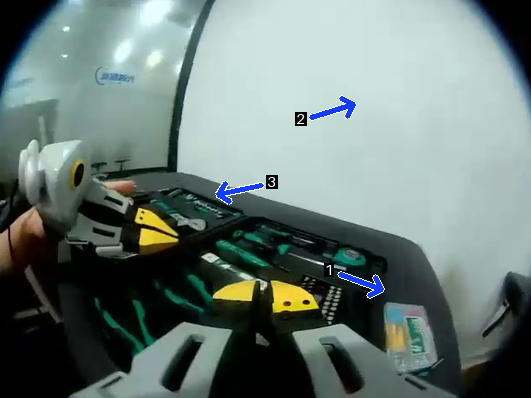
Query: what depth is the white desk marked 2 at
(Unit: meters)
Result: 0.467
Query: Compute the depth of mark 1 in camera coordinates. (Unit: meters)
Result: 0.193
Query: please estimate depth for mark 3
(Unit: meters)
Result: 0.602
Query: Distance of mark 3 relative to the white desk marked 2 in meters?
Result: 0.541
